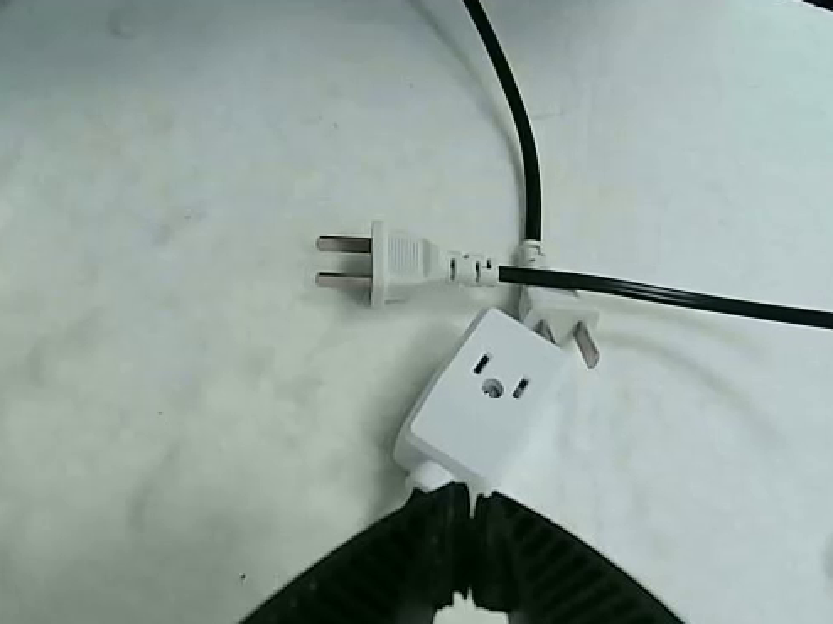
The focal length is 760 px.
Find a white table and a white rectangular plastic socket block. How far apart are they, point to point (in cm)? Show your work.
White table: at (164, 432), depth ≈ 20.9 cm
White rectangular plastic socket block: at (484, 398), depth ≈ 22.0 cm
Gap in the image plane ≈ 8.8 cm
Depth gap = 22.0 - 20.9 = 1.1 cm
Distance = √(gap in the image plane² + depth gap²) = √(8.8² + 1.1²) = 8.9 cm
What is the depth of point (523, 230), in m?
0.278
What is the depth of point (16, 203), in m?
0.227
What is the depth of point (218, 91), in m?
0.271
